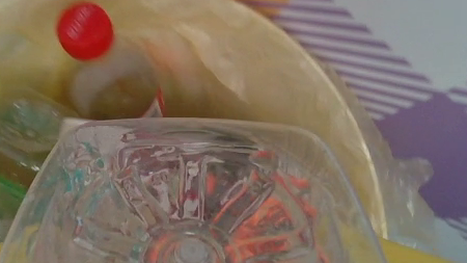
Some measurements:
<question>Assuming x increases rightward, does the red-labelled bottle at (113,84) have a smaller x-coordinate than the image's centre pixel?</question>
<answer>Yes.</answer>
<question>Would the red cap at (85,32) sit on the left once the photo is rotated through 180 degrees?</question>
<answer>No.</answer>
